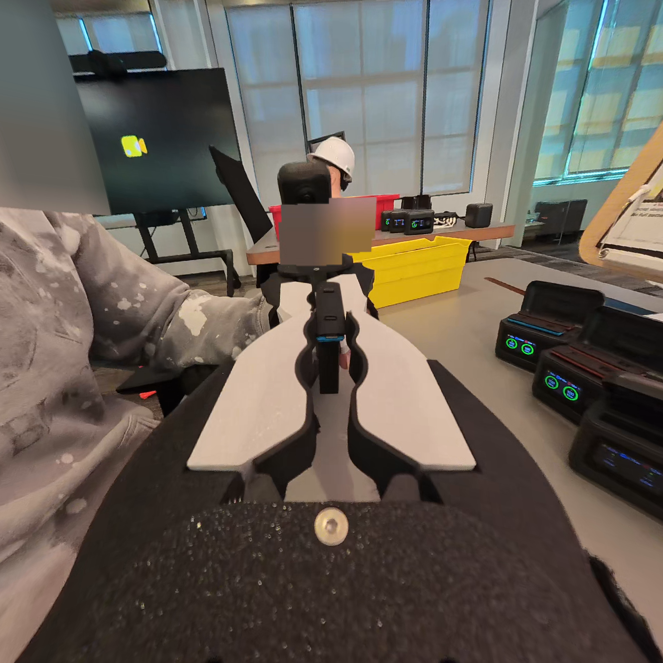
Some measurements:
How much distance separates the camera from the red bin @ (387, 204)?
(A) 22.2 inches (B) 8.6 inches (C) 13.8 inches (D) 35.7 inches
(D)

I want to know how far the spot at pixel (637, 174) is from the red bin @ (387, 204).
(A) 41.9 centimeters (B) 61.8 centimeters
(B)

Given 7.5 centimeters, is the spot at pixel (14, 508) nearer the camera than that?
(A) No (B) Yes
(A)

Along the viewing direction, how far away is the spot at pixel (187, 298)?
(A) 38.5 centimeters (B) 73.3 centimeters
(A)

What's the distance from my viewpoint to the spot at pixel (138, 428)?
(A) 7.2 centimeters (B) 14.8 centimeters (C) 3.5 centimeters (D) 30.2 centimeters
(D)

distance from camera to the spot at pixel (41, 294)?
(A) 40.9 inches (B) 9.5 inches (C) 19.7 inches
(B)

